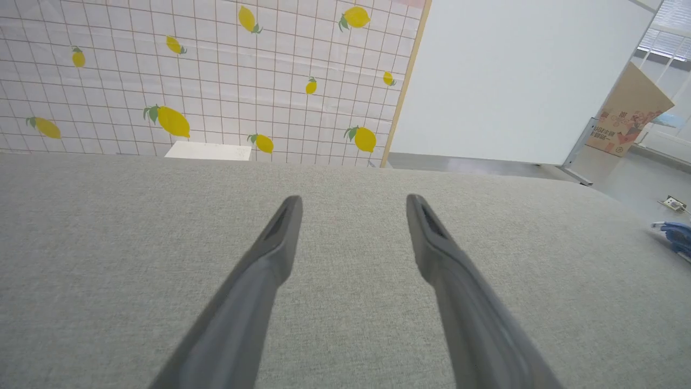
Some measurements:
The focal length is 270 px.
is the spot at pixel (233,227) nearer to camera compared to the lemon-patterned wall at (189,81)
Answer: Yep.
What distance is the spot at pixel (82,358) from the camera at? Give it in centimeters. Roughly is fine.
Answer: 14 centimeters.
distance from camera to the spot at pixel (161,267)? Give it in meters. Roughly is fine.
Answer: 0.19 meters.
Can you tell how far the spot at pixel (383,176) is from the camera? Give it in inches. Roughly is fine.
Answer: 15 inches.
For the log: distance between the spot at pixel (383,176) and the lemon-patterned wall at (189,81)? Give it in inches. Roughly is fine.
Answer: 25 inches.
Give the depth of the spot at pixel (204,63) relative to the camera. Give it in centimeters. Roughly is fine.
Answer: 69 centimeters.
